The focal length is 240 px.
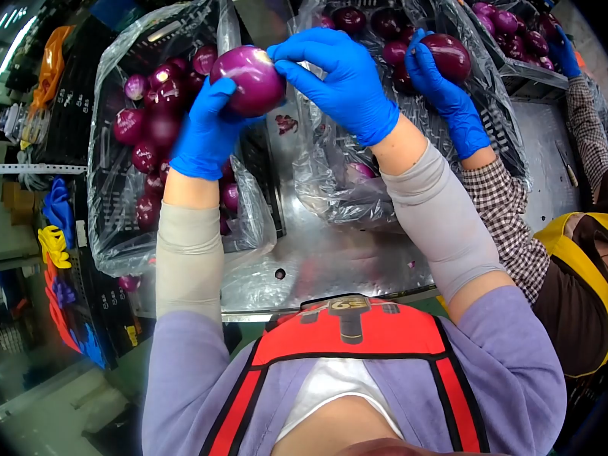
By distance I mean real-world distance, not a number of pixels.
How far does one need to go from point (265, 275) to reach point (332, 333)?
12.77 inches

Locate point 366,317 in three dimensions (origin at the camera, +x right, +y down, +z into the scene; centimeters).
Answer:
(7.7, 10.9, 26.3)

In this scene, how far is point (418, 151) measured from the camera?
8.12 inches

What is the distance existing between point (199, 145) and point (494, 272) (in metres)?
0.36

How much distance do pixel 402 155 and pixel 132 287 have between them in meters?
0.74

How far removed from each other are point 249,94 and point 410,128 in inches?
6.50

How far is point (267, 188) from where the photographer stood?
48.6 cm

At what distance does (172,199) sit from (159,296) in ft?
0.44

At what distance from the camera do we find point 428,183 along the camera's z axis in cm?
21.9

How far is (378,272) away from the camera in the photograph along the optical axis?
531 mm

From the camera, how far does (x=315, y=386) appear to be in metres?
0.19

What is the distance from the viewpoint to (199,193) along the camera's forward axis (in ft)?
0.83

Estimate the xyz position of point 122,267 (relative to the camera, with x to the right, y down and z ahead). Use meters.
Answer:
(-0.342, 0.077, 0.340)

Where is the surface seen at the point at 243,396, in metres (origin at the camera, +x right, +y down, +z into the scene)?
(-0.056, 0.165, 0.179)

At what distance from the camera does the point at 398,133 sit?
203 mm

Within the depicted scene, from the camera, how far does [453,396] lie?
13.6 cm

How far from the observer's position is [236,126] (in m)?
0.26

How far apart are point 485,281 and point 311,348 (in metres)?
0.21
